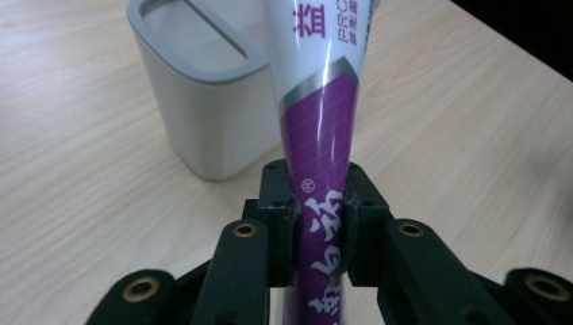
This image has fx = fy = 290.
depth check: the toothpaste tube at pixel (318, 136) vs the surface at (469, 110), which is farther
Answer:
surface at (469, 110)
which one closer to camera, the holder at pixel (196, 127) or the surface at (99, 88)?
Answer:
holder at pixel (196, 127)
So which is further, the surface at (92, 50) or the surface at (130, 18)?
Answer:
surface at (92, 50)
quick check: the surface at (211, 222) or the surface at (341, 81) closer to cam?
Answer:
surface at (341, 81)
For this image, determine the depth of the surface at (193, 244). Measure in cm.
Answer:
20.2
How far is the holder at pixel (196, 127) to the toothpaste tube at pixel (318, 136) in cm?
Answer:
11.3
